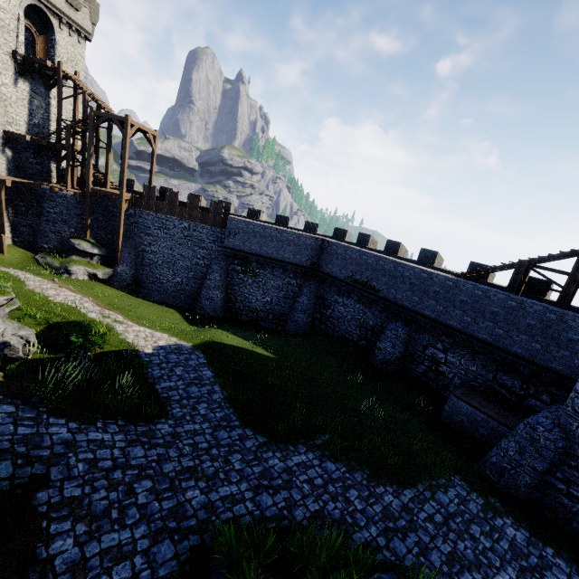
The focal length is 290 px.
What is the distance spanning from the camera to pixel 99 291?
22.0 meters

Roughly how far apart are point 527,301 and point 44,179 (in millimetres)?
38405

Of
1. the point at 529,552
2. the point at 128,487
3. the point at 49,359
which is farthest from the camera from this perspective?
the point at 49,359

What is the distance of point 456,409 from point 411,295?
667 centimetres

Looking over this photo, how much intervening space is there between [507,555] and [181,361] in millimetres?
13646

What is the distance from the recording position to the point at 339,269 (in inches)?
875

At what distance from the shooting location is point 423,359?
1777cm

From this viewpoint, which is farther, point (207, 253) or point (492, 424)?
point (207, 253)

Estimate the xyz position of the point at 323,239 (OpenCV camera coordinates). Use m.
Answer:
(2.76, -4.08, 23.53)

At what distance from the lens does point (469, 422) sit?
1373 cm

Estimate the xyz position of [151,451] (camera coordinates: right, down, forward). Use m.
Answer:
(-4.08, 4.80, 8.55)

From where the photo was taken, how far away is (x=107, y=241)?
85.0ft

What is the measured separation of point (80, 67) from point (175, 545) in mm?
39451

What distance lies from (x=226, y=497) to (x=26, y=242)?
28748 mm

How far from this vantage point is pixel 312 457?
10.2 meters

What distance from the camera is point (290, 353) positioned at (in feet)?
59.9

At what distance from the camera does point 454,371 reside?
16438 mm

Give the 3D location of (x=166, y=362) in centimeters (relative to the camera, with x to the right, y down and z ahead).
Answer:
(-581, 345, 1371)

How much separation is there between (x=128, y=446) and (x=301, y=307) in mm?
17103

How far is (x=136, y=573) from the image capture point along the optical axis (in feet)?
19.5

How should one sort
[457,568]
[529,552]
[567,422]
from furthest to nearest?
[567,422] → [529,552] → [457,568]

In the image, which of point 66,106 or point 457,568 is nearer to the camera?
point 457,568

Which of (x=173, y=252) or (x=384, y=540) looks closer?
(x=384, y=540)
